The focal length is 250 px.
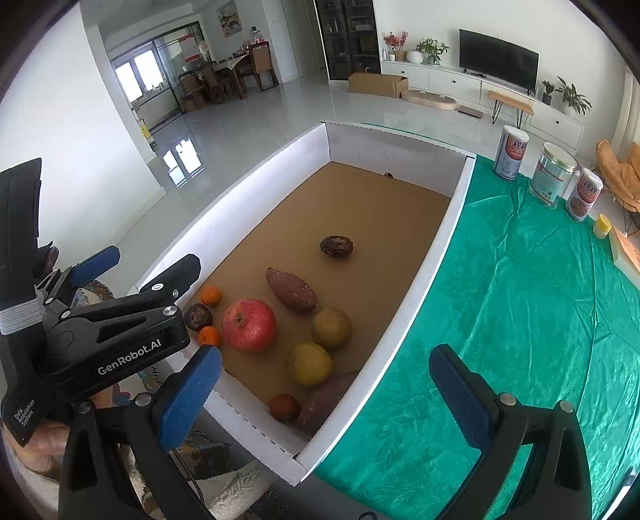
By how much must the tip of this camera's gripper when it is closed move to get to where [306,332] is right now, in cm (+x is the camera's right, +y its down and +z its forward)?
(-2.3, 3.4, 16.7)

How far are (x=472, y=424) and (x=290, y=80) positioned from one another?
472.3cm

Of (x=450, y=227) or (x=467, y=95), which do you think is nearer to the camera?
(x=450, y=227)

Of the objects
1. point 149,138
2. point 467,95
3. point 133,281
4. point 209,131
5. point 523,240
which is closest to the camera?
point 523,240

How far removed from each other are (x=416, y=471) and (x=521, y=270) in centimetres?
32.2

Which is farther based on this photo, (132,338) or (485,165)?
(485,165)

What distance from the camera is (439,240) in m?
0.231

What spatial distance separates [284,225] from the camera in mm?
406

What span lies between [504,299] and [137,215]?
2180mm

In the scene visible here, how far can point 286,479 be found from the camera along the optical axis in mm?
135

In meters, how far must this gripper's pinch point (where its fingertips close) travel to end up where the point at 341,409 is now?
0.072

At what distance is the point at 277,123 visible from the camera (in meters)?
2.075

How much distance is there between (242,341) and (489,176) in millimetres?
566

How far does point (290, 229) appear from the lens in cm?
39.9

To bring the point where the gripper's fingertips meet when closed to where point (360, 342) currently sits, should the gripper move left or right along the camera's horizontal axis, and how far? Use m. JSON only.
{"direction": "right", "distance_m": 0.042}

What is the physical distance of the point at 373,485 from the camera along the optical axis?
19.0 cm

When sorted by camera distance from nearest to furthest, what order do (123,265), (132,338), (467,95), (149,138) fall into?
(132,338) → (123,265) → (467,95) → (149,138)

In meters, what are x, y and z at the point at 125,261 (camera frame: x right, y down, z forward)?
(-1.428, -0.103, 1.349)

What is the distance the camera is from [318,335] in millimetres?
264

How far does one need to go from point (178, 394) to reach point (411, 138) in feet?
1.434

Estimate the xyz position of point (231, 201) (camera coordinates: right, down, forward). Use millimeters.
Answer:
(-138, -111, 340)

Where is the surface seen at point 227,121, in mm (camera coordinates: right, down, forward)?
(-1199, -1929, 2477)

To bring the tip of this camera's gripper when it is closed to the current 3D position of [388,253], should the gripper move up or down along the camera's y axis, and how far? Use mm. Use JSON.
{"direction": "up", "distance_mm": 68}

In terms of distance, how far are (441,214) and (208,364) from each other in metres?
0.394

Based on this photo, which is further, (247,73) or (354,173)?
(247,73)

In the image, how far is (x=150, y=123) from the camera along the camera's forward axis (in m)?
3.232

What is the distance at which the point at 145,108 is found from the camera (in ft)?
9.717
